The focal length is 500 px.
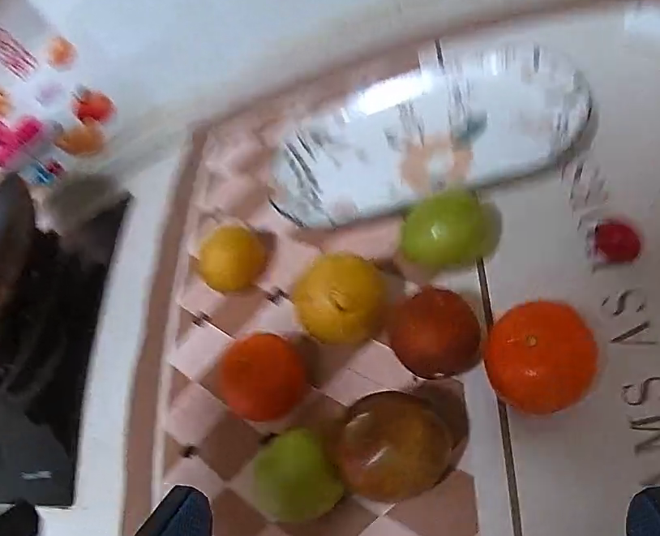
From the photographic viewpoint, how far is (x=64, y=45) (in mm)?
514

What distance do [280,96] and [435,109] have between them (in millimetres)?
215

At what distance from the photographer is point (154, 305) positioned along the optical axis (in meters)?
0.47

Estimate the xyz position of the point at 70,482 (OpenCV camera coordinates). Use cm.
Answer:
(-26.8, 19.6, 41.8)

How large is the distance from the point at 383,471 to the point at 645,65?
0.39m

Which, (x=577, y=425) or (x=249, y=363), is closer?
(x=577, y=425)

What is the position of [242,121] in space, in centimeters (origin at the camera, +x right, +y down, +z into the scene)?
(-10.6, -17.4, 57.1)

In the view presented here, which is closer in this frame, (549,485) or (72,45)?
(549,485)

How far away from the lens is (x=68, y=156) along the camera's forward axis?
2.205ft

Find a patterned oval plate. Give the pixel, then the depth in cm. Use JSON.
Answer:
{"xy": [430, 154], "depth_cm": 38.9}

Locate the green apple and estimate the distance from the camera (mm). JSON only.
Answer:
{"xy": [297, 476], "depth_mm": 258}

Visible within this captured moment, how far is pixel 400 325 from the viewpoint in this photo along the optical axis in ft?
0.92

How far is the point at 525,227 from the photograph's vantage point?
0.32 m

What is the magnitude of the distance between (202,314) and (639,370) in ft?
1.14

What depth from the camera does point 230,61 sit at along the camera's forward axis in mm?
565

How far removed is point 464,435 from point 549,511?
0.221 ft

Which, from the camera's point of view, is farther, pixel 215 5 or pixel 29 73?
pixel 29 73

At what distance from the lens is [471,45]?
45.7 cm

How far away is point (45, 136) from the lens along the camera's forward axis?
634 mm
